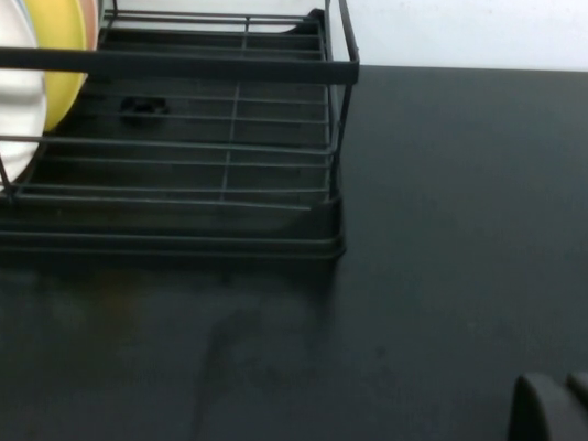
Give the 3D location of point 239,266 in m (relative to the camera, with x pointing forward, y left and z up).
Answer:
(0.404, 0.033, -0.028)

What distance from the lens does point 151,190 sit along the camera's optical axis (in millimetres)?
424

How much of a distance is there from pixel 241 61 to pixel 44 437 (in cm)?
20.6

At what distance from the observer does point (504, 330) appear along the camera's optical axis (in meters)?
0.377

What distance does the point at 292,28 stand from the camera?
65.5cm

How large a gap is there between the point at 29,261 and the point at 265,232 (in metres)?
0.142

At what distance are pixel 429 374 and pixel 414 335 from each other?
2.6 cm

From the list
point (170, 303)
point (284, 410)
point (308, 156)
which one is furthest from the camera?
point (308, 156)

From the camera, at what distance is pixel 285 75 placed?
0.345m

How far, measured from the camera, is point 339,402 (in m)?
0.335

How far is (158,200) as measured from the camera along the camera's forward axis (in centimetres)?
42.3

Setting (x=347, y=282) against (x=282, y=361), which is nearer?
(x=282, y=361)

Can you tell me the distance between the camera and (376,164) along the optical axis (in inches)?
19.29

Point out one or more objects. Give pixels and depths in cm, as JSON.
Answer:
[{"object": "rack", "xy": [221, 67], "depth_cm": 34.7}]

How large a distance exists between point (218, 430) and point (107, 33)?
0.432 metres

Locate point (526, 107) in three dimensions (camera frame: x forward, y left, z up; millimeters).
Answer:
(561, -193, 94)

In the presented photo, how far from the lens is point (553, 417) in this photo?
0.318ft

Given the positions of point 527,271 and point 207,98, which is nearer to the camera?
point 527,271
